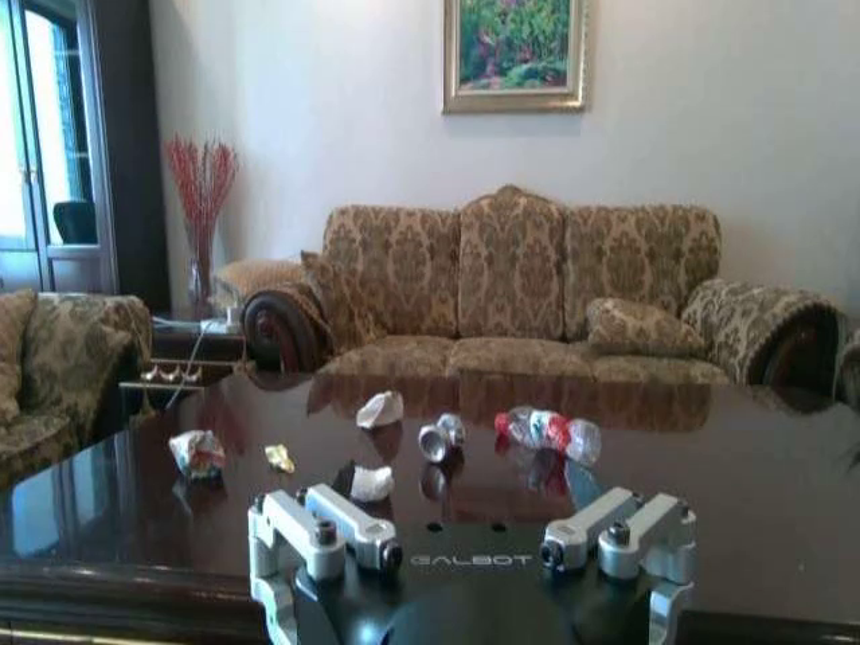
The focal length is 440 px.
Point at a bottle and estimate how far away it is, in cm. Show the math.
Location: (539, 429)
Opposite edges: (499, 414), (600, 448)
Span in pixels = √((600 - 499)² + (448 - 414)²) = 107 px
Real span ≈ 21.0 cm
Distance from the camera = focal length × real span / span in pixels = 440 × 21.0 / 107 = 86.4 cm
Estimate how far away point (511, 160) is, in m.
2.48
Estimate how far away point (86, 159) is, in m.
2.43
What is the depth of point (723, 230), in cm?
236.0
